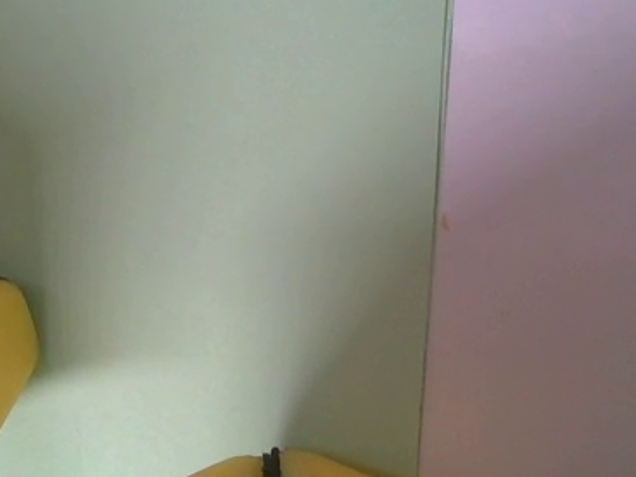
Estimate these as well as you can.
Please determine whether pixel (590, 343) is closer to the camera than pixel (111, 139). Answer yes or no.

Yes

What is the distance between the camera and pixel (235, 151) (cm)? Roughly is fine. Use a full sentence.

Pixel (235, 151) sits 9 cm from the camera.

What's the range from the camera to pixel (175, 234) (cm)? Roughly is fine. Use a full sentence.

Pixel (175, 234) lies at roughly 10 cm from the camera.

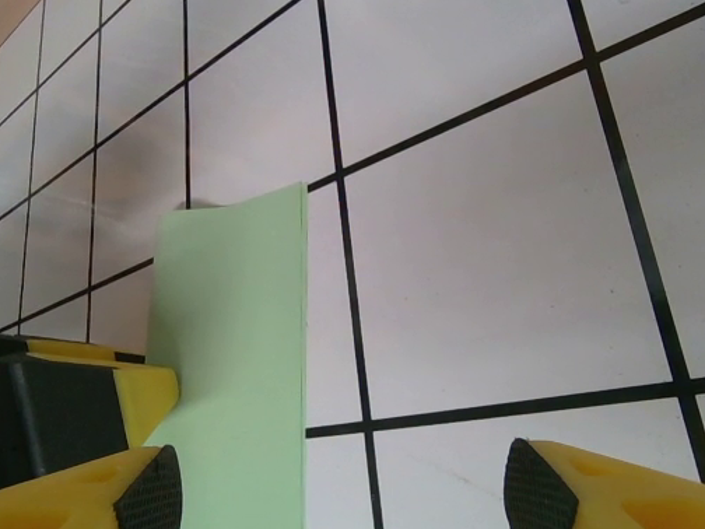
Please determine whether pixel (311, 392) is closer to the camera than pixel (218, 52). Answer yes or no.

Yes

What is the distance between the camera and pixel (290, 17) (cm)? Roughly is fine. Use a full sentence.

Pixel (290, 17) sits 27 cm from the camera.

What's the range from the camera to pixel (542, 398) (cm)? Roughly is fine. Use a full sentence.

Pixel (542, 398) lies at roughly 16 cm from the camera.

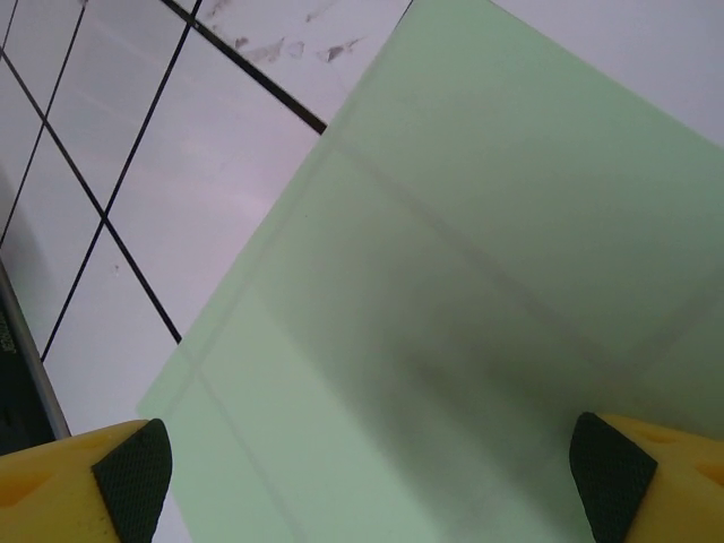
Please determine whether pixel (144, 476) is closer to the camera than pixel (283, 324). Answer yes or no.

Yes

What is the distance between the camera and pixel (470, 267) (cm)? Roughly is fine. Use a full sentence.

Pixel (470, 267) sits 11 cm from the camera.

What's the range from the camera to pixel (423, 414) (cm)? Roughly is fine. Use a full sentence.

Pixel (423, 414) lies at roughly 12 cm from the camera.

